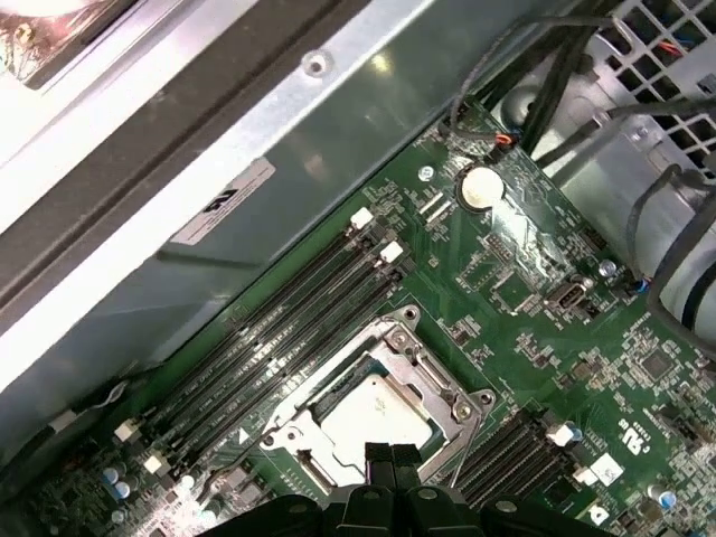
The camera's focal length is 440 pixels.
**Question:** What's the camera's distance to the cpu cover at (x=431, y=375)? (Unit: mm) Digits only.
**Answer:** 212

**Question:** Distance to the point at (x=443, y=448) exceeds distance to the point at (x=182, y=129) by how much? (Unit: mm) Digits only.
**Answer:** 143

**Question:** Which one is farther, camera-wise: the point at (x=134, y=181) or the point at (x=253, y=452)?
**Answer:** point at (x=253, y=452)

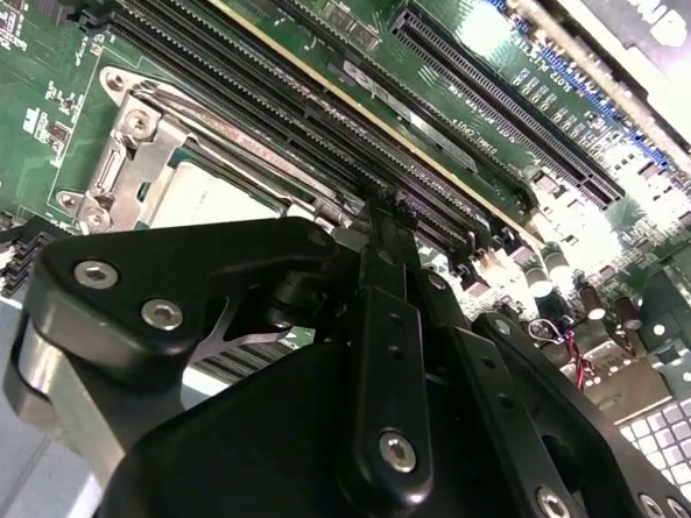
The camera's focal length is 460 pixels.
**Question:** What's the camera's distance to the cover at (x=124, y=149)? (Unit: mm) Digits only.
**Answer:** 151

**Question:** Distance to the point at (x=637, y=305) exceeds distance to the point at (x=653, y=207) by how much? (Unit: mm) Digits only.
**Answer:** 27

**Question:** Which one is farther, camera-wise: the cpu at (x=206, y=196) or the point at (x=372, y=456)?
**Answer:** cpu at (x=206, y=196)

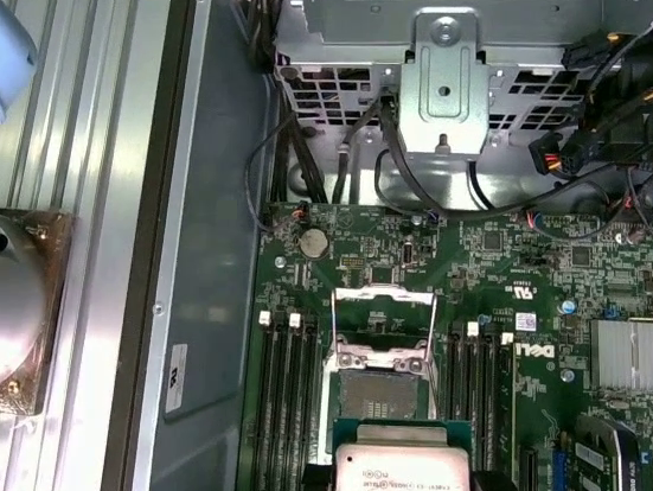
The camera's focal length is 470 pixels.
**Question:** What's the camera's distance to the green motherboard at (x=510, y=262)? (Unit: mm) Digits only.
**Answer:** 315

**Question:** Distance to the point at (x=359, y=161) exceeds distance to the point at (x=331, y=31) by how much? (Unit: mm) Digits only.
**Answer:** 75

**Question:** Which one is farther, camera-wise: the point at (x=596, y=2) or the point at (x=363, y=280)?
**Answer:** point at (x=363, y=280)

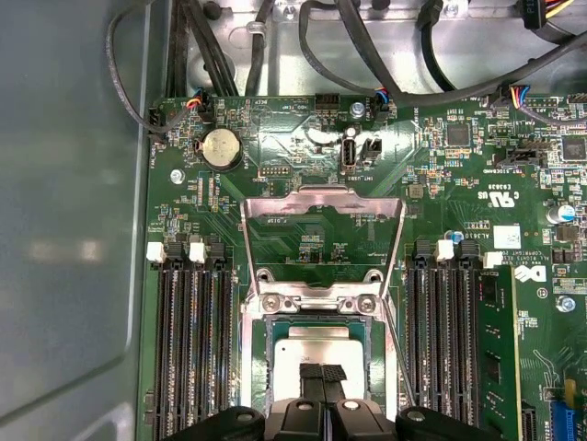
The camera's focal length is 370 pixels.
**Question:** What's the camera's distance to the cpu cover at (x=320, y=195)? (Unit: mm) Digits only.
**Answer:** 131

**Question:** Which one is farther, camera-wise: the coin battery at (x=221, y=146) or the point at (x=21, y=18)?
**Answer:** coin battery at (x=221, y=146)

